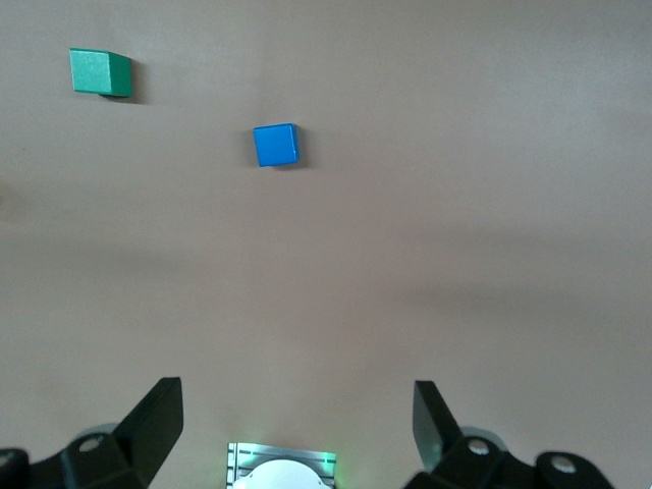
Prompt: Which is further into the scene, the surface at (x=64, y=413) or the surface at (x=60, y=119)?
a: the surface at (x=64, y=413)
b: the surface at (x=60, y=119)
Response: a

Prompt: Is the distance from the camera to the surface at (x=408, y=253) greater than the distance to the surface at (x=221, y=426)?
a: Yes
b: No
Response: b

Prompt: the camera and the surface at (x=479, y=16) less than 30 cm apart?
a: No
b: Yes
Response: a

